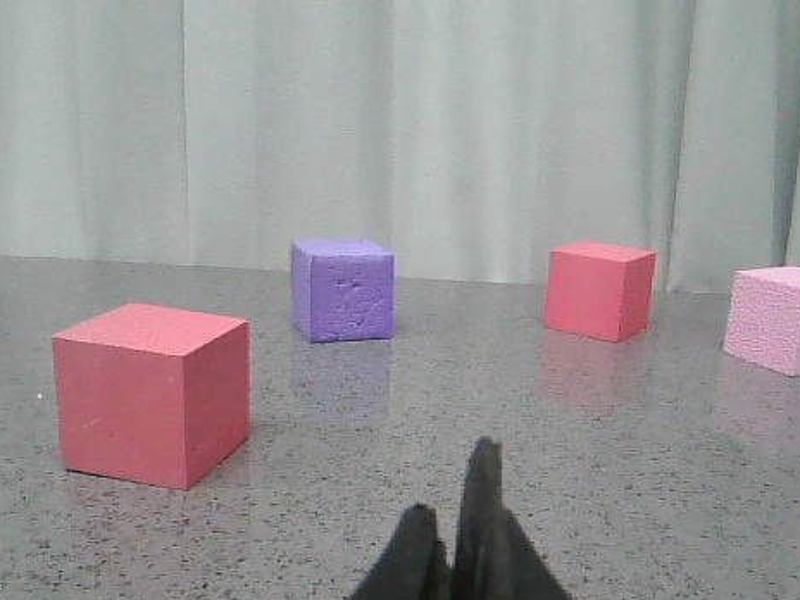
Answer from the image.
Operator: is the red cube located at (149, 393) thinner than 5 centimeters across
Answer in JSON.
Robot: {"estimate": false}
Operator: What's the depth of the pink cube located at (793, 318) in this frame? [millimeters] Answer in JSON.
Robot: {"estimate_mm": 560}
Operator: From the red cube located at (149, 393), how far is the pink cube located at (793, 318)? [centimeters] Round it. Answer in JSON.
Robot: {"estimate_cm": 41}
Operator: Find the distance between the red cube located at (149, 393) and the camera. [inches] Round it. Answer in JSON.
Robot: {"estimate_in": 14}
